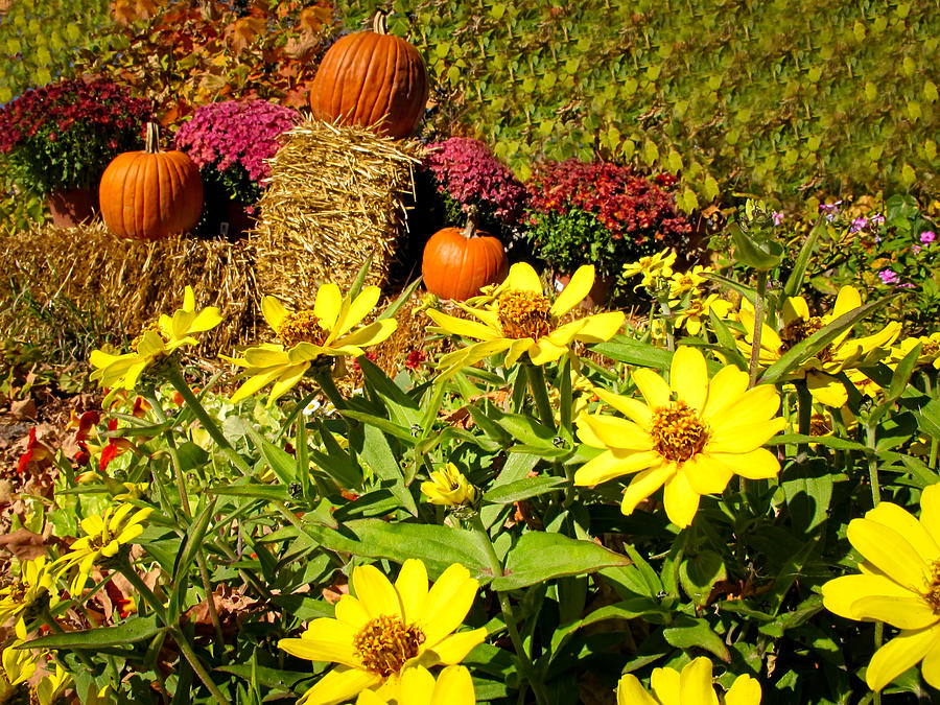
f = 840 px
Q1. How far does the camera sit from the red mum plant seen at [602, 215]?
A. 217 cm B. 52 cm C. 106 cm D. 25 cm
A1. A.

Q2. how long is the red mum plant seen at [602, 215] actually, not in the image
A. 23 cm B. 151 cm C. 43 cm D. 80 cm
A2. C.

Q3. Judging by the image, how wide do you think the straw bale seen at [331, 208] is?
A. 38 cm B. 22 cm C. 8 cm D. 13 cm
A3. A.

Q4. Do you know how wide the large orange pumpkin seen at [372, 83] is?
A. 10 cm B. 18 cm C. 31 cm D. 56 cm
A4. C.

